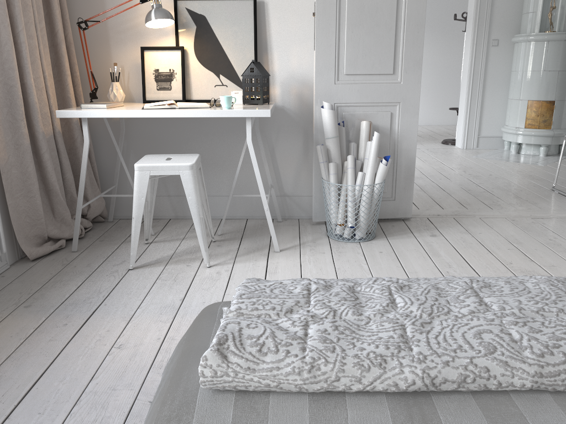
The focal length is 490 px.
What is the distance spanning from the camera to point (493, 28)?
580 cm

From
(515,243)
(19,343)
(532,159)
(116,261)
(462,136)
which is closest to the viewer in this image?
(19,343)

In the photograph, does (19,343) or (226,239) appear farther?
(226,239)

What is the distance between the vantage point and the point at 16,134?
7.99 ft

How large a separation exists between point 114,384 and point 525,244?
2.31m

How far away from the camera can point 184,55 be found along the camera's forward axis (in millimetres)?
2982

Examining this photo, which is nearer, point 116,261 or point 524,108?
point 116,261

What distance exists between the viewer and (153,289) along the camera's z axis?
7.39 ft

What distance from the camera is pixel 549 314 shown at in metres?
0.74

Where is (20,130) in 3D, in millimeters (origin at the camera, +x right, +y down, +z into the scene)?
(-1308, -400, 2440)

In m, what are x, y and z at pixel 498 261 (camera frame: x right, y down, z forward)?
(1.13, 0.27, 2.56)

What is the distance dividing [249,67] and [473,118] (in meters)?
4.21

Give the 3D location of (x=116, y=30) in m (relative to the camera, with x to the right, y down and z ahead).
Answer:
(-1.02, -1.11, 3.01)

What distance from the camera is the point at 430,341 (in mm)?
683

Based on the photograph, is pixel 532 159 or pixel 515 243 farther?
pixel 532 159

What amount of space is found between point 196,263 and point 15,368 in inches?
41.1

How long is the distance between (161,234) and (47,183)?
70 cm

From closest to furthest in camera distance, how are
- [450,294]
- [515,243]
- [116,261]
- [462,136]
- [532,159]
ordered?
[450,294]
[116,261]
[515,243]
[532,159]
[462,136]

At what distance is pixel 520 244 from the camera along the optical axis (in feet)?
9.22

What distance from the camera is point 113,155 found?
3.23 meters

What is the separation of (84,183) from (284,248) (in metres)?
1.14

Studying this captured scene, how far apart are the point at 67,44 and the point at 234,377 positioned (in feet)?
9.39

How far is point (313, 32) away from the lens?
300 centimetres
